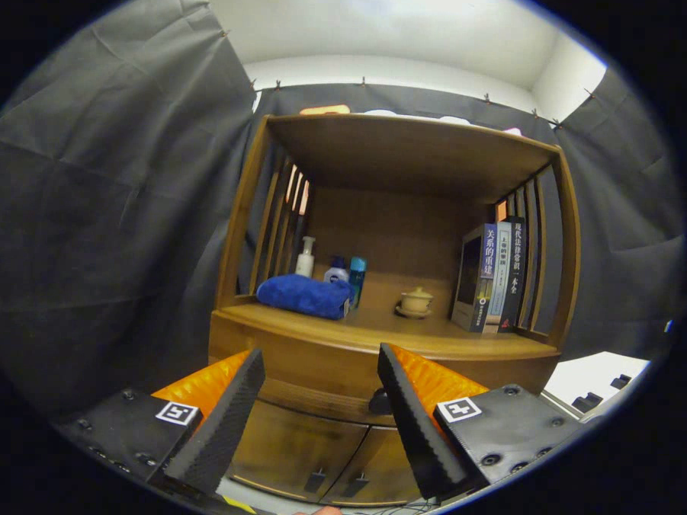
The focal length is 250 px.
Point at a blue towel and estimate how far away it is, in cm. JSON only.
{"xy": [300, 295], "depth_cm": 44.1}
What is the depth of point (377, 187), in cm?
64.8
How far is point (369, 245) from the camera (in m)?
0.672
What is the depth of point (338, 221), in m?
0.699
